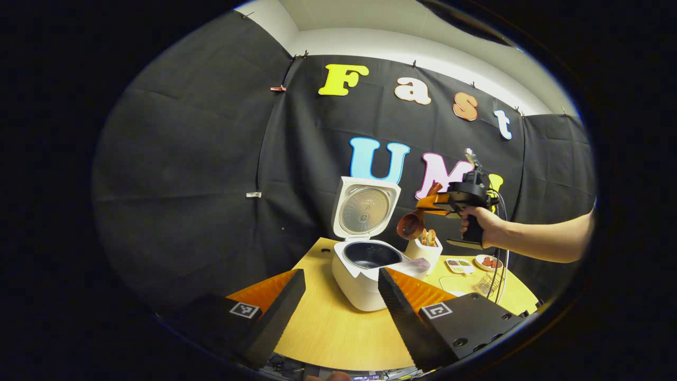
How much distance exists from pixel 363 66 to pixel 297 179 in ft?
3.13

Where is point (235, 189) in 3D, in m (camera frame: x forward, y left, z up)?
(0.761, 0.540, 0.028)

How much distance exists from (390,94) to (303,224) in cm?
105.0

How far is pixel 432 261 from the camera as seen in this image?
23.53 inches

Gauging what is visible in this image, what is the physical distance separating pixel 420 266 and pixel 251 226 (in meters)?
0.93

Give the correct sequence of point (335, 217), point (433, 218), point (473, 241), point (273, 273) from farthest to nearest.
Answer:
point (273, 273), point (433, 218), point (335, 217), point (473, 241)

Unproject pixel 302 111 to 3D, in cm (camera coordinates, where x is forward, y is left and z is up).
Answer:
(88.2, 22.0, 55.7)

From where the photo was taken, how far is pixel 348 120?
874 millimetres

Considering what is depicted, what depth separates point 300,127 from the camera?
895mm

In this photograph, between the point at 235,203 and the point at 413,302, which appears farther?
the point at 235,203

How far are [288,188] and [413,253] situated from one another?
0.78m

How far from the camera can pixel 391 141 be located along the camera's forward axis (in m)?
0.87

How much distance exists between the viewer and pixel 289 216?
1.00m

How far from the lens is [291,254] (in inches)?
40.93

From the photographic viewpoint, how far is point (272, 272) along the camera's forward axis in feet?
3.33

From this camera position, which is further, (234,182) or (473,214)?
(234,182)

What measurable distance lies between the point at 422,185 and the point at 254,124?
40.14 inches

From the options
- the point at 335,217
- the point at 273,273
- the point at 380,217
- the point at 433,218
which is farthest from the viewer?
the point at 273,273

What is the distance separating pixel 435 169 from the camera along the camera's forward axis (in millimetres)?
849

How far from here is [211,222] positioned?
24.60 inches

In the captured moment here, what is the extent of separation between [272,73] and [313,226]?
3.702 ft

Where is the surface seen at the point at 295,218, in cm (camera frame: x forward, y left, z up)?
(99.6, 26.7, -16.5)

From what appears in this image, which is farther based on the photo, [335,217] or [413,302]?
[335,217]
